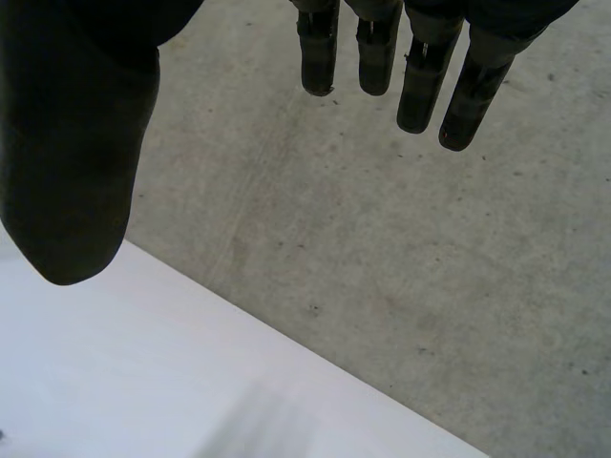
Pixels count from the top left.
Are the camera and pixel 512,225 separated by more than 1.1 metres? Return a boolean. False
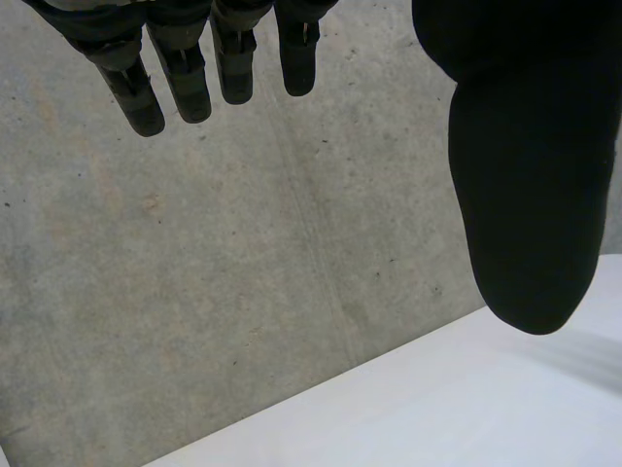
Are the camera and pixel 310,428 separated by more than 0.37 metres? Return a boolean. True
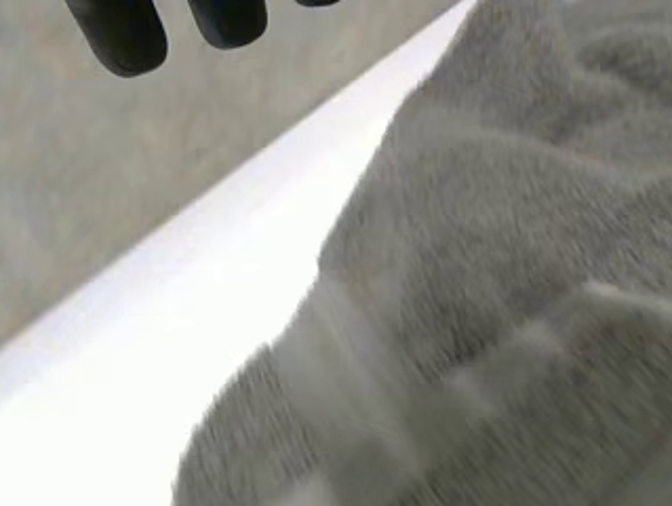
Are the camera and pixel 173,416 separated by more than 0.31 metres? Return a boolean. True
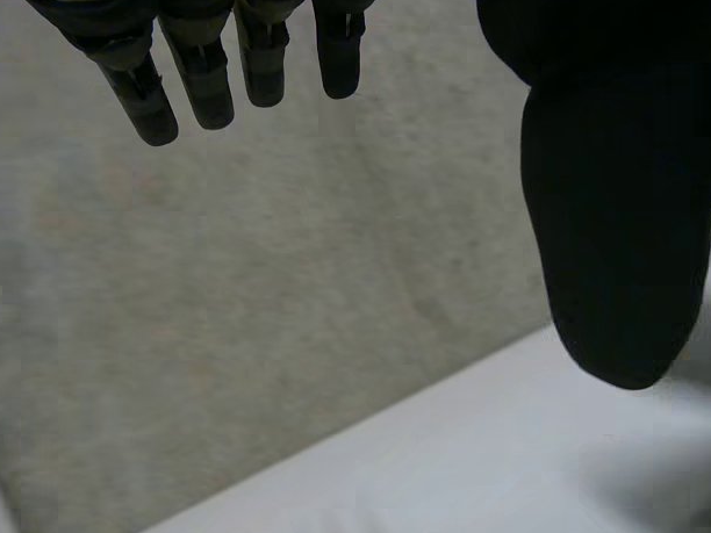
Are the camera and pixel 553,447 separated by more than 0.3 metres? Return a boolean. True
